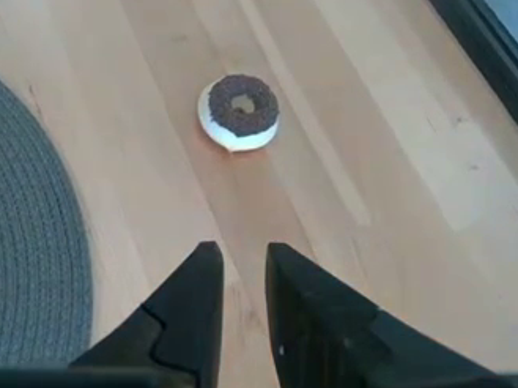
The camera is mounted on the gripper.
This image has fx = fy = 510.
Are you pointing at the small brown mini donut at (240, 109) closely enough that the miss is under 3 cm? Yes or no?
Yes

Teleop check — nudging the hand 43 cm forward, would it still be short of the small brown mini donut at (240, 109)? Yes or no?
No

